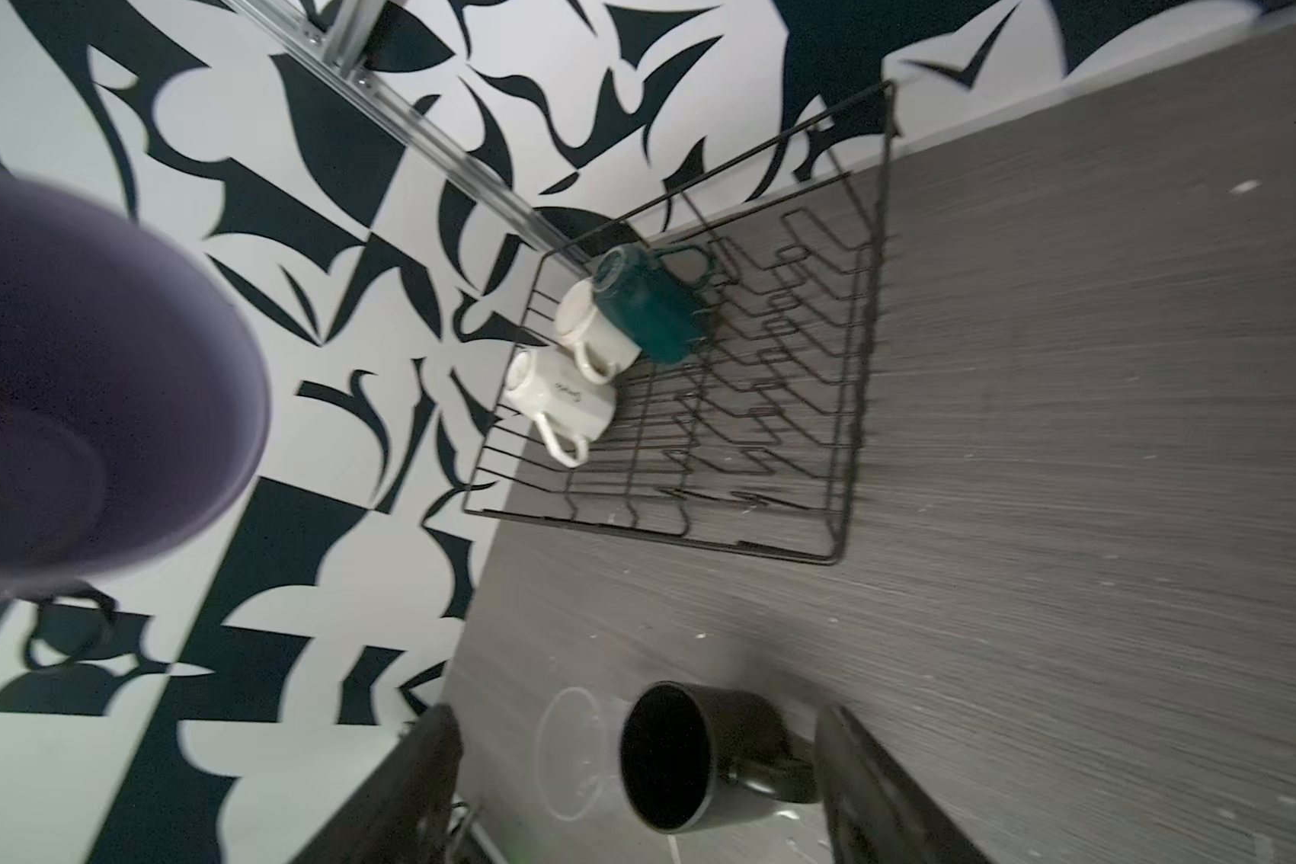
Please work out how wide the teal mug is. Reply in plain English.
The teal mug is approximately 0.11 m in width.
